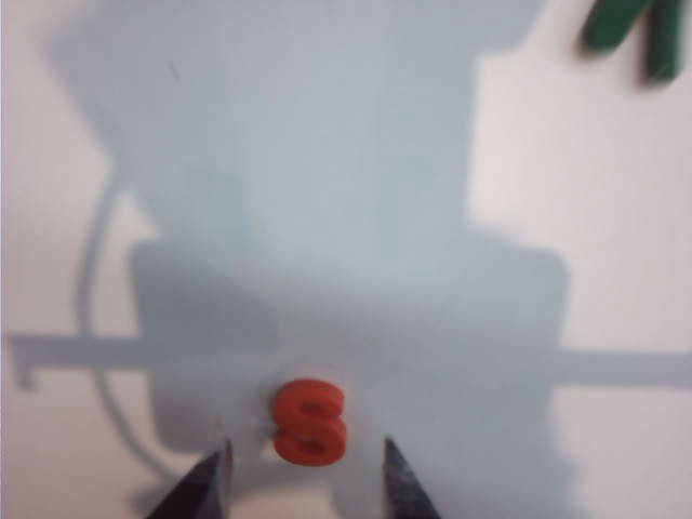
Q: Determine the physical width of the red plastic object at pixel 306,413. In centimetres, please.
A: 1.7 centimeters.
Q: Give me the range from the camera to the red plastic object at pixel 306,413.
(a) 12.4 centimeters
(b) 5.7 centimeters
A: a
